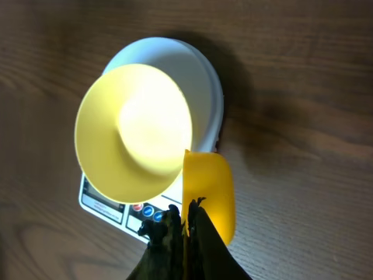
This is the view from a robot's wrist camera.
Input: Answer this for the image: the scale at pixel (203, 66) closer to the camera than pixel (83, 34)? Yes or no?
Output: yes
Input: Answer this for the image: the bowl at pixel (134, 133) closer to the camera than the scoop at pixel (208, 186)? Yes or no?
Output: no
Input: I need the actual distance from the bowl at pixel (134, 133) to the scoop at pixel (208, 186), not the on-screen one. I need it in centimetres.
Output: roughly 15.2 centimetres
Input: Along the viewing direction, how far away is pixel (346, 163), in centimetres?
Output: roughly 22.1 centimetres
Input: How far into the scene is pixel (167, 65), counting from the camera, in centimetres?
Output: roughly 24.8 centimetres
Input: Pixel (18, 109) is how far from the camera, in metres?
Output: roughly 0.396 metres
